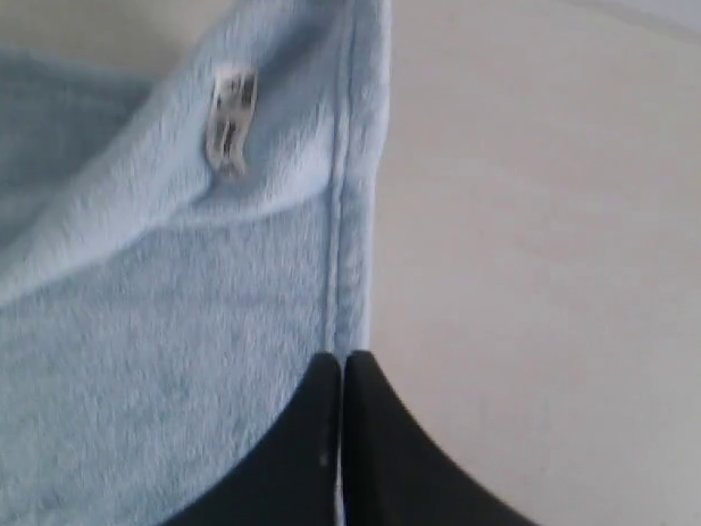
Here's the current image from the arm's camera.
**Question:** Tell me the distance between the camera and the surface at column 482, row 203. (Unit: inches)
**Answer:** Estimated at 12.1 inches.

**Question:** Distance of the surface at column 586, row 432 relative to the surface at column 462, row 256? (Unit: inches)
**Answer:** Straight line: 4.6 inches.

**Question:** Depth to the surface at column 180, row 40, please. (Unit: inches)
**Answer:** That's 11.2 inches.

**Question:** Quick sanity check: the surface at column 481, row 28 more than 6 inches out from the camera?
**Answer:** Yes

